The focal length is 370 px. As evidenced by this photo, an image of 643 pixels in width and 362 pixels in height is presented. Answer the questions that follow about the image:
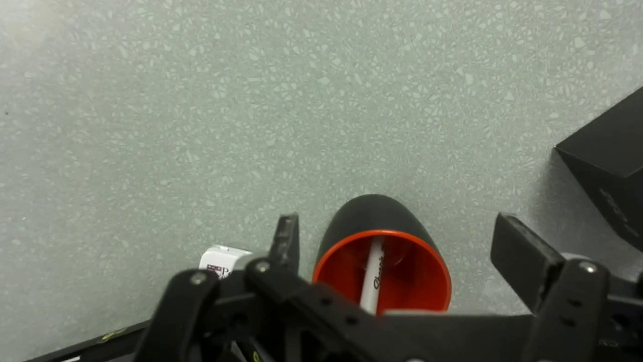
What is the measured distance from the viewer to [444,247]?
318mm

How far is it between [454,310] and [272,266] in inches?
10.89

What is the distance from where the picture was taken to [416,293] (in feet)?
0.88

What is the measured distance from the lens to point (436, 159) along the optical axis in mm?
292

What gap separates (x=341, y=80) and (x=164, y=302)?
0.709 feet

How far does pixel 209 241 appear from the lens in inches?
13.20

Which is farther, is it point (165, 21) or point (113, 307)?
point (113, 307)

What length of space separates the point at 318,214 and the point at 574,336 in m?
0.24

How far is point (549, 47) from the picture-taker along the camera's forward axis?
0.844 feet

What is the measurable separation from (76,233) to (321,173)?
0.779ft

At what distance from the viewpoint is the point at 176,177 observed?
316 mm

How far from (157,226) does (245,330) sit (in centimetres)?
25.2

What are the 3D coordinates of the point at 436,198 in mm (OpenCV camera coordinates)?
(93, 13, 303)

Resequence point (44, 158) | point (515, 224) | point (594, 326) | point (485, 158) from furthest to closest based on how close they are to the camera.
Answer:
point (44, 158) > point (485, 158) > point (515, 224) > point (594, 326)

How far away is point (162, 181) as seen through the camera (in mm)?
318

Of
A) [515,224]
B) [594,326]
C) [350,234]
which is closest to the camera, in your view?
[594,326]

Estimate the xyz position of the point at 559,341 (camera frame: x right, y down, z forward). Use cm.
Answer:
(4.9, 3.3, 7.6)

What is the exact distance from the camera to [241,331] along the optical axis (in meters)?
0.12

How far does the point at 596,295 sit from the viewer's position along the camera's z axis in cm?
9.4

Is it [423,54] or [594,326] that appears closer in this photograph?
[594,326]

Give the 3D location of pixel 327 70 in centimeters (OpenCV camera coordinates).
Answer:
(0.4, -8.4, 27.5)

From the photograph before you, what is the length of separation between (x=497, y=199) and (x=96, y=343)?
40.3 cm

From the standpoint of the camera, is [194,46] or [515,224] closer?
[515,224]
